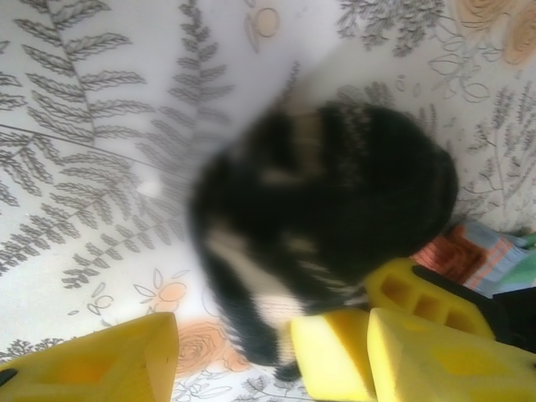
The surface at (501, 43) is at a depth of 14.7cm.
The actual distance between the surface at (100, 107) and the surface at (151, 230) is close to 4.4cm.
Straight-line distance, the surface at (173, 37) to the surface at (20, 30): 3.2cm.
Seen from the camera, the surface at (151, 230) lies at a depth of 11.7cm.
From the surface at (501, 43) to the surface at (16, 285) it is 19.8cm.
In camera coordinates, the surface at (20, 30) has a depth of 7.3cm.
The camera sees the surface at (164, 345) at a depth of 8.1cm.
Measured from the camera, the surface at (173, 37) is 8.8cm away.
